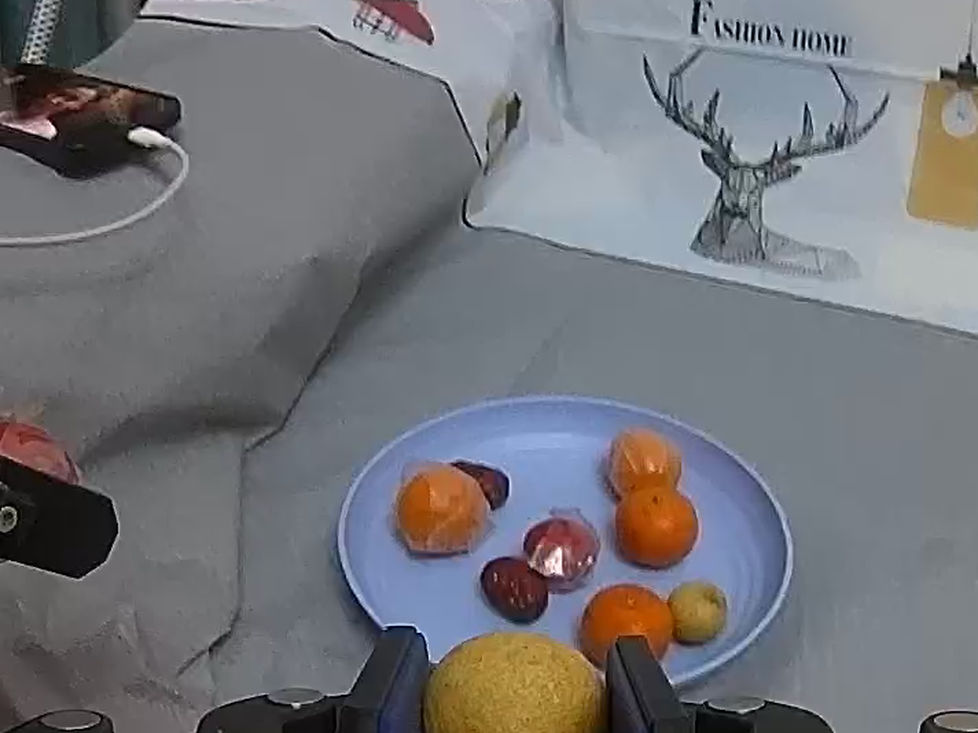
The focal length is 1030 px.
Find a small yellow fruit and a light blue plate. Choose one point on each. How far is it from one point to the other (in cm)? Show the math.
Small yellow fruit: at (515, 700), depth ≈ 12.8 cm
Light blue plate: at (546, 441), depth ≈ 51.3 cm
Gap across the image ≈ 2.7 cm
Depth gap = 51.3 − 12.8 = 38.5 cm
Total distance = √(gap across the image² + depth gap²) = √(2.7² + 38.5²) = 38.6 cm
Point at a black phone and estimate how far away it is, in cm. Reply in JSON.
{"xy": [73, 118], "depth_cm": 46.4}
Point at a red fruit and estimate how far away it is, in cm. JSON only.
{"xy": [515, 589], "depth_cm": 41.7}
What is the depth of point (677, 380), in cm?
58.1
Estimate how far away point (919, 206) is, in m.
0.704
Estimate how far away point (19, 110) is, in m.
0.476
